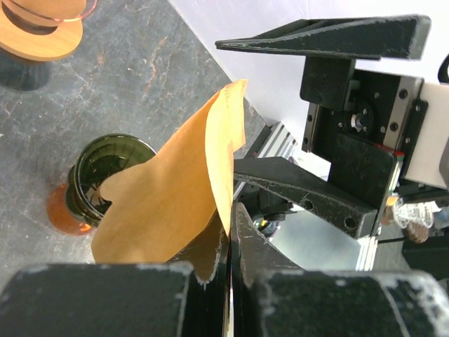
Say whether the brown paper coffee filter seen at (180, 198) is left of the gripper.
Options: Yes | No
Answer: Yes
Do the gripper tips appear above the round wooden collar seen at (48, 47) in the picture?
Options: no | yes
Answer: no
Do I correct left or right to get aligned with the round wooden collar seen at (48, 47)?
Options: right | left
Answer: left
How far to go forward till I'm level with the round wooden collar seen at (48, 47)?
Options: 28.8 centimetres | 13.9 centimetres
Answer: 28.8 centimetres
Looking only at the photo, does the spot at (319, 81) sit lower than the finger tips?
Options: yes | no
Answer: no
